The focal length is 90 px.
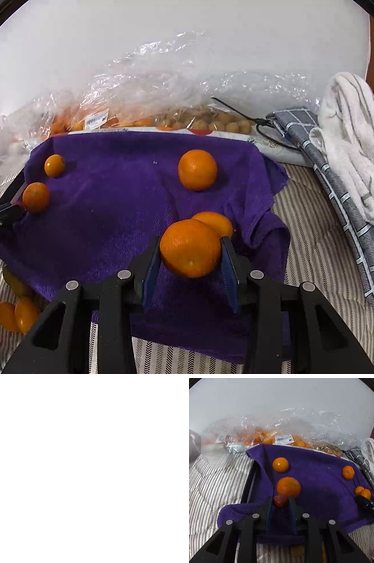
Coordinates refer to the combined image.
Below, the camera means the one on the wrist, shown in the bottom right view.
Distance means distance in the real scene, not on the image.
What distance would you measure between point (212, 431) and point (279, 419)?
235 millimetres

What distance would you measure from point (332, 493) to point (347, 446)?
28.3 centimetres

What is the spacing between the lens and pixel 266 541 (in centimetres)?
7.4

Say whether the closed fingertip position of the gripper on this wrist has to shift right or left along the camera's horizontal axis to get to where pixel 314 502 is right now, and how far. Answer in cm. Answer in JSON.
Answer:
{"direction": "right", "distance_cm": 6.5}

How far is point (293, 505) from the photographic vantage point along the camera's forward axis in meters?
0.092

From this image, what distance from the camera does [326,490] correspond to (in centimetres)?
17.5

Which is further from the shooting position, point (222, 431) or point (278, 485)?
point (222, 431)

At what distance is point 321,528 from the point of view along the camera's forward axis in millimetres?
58

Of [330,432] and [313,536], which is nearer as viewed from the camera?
[313,536]

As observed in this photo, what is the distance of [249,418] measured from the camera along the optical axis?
278mm

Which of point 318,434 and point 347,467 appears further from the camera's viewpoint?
point 318,434

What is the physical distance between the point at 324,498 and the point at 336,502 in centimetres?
3.2

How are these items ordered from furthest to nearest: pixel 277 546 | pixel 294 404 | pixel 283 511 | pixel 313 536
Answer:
1. pixel 294 404
2. pixel 283 511
3. pixel 277 546
4. pixel 313 536

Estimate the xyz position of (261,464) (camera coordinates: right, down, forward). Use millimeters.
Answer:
(-36, -11, 155)

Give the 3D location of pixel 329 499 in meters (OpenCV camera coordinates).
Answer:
(0.102, 0.059, 0.158)

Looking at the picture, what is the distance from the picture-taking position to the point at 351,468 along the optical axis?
0.197m

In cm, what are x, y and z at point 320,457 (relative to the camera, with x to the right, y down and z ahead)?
(11.1, -4.0, 23.2)

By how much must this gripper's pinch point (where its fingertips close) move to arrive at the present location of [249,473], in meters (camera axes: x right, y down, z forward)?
(-0.053, -0.039, 0.015)

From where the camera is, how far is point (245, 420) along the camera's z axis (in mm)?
236

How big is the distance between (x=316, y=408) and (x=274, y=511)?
0.345 m

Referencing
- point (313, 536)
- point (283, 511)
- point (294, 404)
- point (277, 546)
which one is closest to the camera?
point (313, 536)

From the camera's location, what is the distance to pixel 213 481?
15.4 cm

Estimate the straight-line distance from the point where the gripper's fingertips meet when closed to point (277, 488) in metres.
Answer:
0.020

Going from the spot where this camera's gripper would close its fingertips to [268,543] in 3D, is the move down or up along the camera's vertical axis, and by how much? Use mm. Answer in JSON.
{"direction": "down", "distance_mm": 40}

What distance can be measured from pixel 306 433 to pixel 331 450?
0.118 m

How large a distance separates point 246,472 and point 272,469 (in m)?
0.059

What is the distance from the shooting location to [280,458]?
185mm
